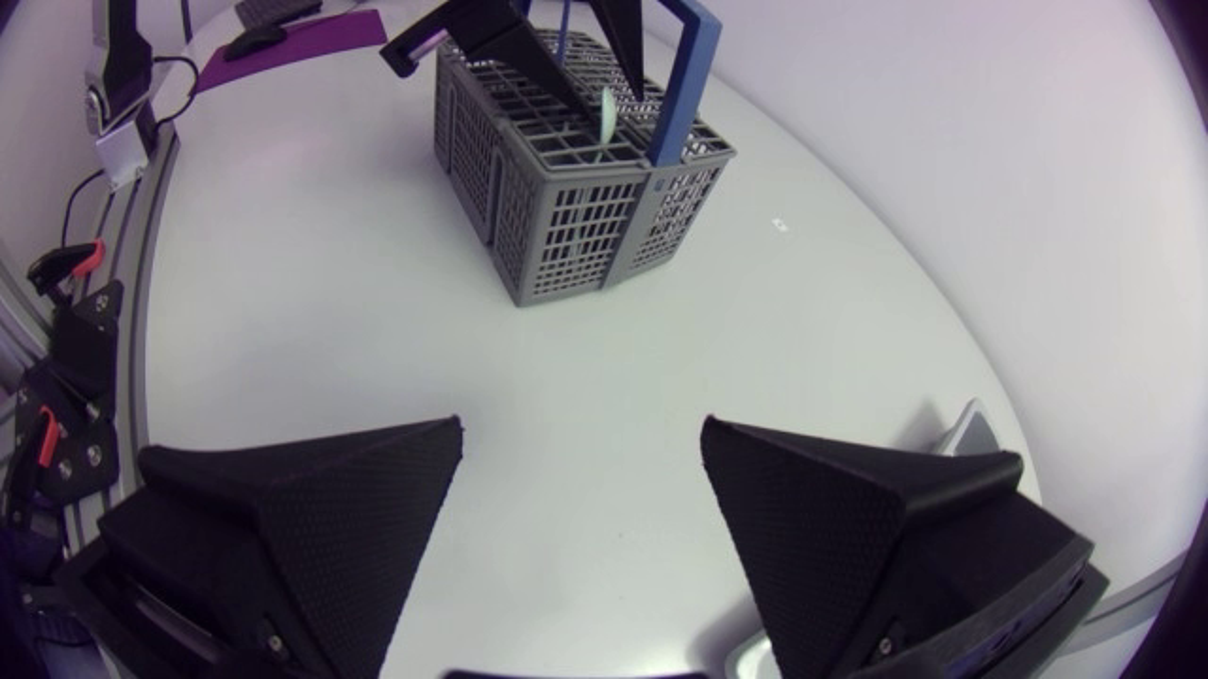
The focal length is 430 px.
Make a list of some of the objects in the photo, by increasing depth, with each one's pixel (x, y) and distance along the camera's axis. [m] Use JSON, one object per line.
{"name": "white gray plastic object", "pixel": [754, 659], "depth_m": 0.162}
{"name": "white gray plastic object", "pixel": [608, 104], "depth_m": 0.210}
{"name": "purple mat", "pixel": [355, 29], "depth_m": 0.545}

